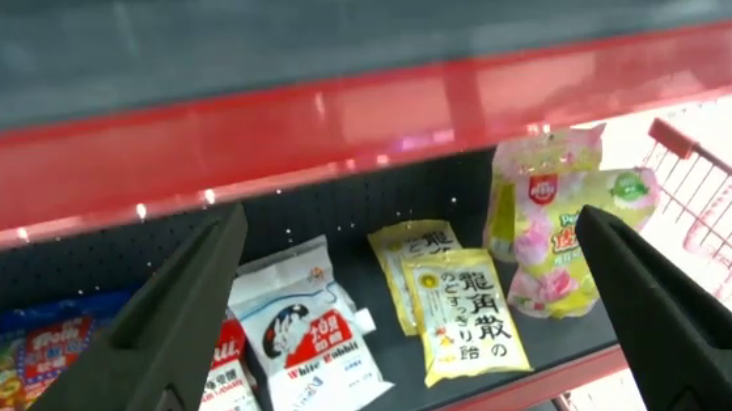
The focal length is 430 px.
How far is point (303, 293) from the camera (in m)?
0.557
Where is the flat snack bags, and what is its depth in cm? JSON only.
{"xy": [468, 316], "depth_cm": 56.1}
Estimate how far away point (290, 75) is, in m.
0.182
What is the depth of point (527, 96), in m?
0.205
